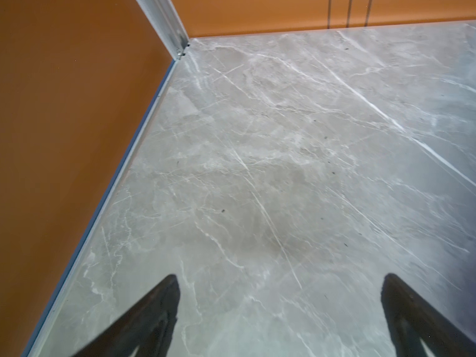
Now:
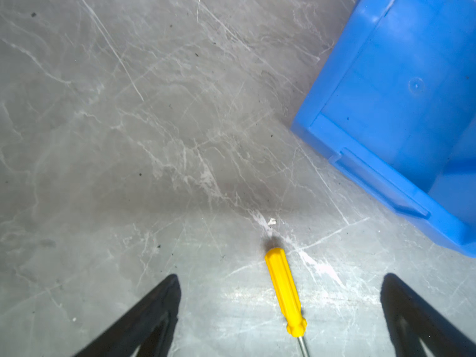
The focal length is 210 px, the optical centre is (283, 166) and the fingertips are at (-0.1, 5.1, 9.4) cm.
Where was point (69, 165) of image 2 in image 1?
[235, 354]
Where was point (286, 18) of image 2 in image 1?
[423, 210]
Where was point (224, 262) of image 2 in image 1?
out of view
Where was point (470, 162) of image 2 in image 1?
out of view
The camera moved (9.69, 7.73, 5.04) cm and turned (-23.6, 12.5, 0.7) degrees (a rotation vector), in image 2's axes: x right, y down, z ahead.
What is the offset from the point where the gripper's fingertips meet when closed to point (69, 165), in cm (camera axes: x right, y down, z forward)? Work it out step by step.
In image 1: (235, 354)
Lens distortion: small
Corrected for the turn = (235, 354) rotated by (23.6, -12.5, -0.7) degrees = (202, 242)
Shift in x = 202 − 69 = 133 px
Pixels from centre = 202 − 283 = -81 px
Depth = (focal length × move right − pixels from centre × move ahead) ÷ shift = (210 × 9.69 − (-81) × 5.04) ÷ 133 = (2034.9 − (-408.24)) ÷ 133 = 2443.14 ÷ 133 = 18.4 cm
Right of the camera ≈ -18.9 cm
Down from the camera ≈ -0.1 cm
From the fingertips = (right, down, depth) − fingertips = (-18.9, -0.1, 18.4) − (-0.1, 5.1, 9.4) = (-18.8, -5.2, 9.0) cm
Between the fingers? no
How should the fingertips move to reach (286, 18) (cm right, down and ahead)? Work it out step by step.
In image 1: (423, 210)
Lens distortion: small, but non-square pixels can throw off triangulation
Estimated depth ≈ 20.5 cm
Right of the camera ≈ 0.2 cm
Down from the camera ≈ -13.6 cm
From the fingertips = (right, down, depth) − fingertips = (0.2, -13.6, 20.5) − (-0.1, 5.1, 9.4) = (0.3, -18.7, 11.1) cm
Between the fingers? no
